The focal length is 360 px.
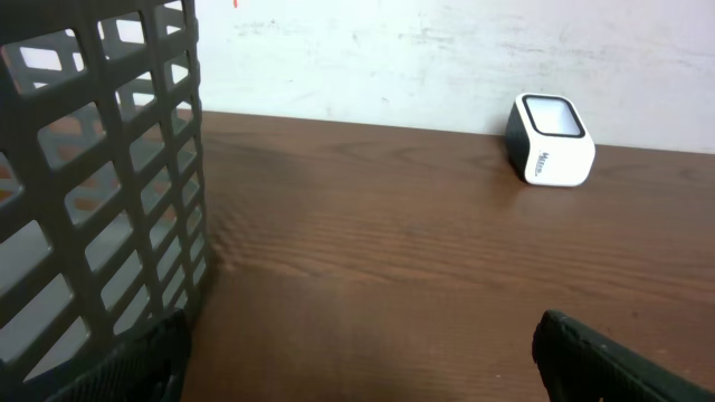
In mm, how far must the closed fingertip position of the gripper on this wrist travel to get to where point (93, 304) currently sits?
110

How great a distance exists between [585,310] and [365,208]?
232 millimetres

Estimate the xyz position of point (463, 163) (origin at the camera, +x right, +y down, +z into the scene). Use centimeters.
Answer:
(14.9, -5.5, 52.5)

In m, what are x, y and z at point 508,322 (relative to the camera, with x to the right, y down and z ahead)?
(0.123, 0.099, 0.297)

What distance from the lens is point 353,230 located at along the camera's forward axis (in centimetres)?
37.6

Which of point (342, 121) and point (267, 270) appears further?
point (342, 121)

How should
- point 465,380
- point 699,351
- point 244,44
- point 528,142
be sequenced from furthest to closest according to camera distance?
point 244,44 → point 528,142 → point 699,351 → point 465,380

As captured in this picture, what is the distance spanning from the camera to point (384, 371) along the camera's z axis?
0.829 ft

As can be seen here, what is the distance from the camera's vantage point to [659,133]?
2.025 feet

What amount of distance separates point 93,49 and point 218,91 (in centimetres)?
50.0

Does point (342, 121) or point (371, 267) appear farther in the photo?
point (342, 121)

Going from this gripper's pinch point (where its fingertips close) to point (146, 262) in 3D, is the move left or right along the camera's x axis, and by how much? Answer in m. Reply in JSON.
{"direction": "left", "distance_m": 0.104}

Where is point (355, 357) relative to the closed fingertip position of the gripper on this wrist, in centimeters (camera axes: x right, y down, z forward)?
(-0.2, 7.8, 16.4)

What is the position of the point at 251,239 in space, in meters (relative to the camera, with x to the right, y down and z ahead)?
(-0.104, 0.036, 0.351)

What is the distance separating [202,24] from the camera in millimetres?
526

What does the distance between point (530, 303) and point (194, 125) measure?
299mm

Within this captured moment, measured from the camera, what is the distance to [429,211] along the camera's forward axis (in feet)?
1.370

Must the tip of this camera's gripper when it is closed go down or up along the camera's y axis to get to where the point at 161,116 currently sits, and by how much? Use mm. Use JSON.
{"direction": "up", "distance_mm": 74}

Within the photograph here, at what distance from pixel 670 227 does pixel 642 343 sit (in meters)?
0.228

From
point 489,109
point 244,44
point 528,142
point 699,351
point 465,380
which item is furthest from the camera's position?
point 489,109

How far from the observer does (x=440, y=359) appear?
0.264 metres

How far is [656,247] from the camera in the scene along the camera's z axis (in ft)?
1.325

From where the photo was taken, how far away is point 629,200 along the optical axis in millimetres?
483

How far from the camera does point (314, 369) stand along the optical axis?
250mm

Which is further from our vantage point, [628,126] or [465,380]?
[628,126]

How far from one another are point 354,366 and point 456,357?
76 millimetres

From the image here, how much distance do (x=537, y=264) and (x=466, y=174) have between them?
0.174 metres
